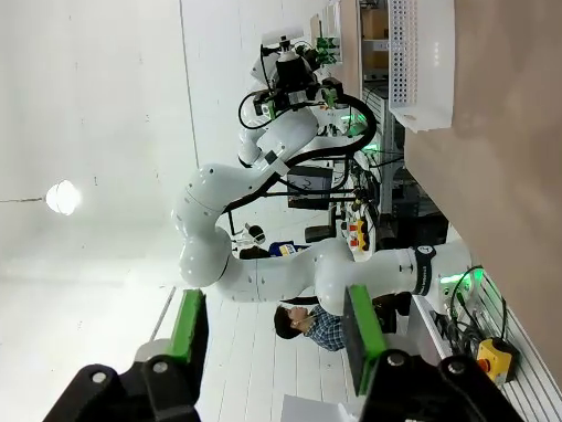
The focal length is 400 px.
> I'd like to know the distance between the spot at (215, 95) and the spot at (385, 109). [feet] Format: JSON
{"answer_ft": 9.3}
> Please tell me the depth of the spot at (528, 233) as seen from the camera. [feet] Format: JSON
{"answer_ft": 1.5}
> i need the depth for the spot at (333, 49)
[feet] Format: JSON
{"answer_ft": 7.0}
